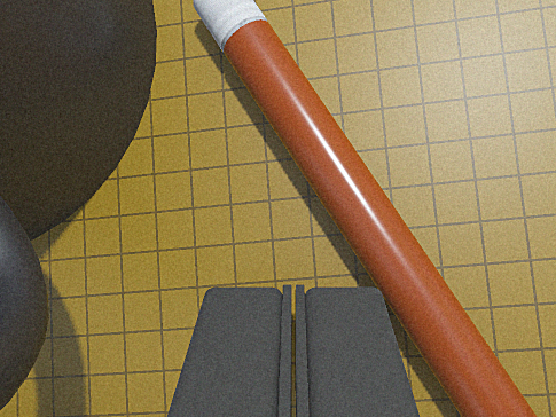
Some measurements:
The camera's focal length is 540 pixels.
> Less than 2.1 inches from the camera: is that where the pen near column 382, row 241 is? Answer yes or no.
No.
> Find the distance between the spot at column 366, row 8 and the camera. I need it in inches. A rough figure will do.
Estimated at 4 inches.
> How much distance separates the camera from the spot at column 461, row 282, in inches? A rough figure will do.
4 inches.
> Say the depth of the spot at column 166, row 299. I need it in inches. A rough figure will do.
4 inches, roughly.
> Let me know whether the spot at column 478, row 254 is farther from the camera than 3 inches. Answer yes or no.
Yes.
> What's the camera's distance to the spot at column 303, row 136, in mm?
About 98 millimetres from the camera.
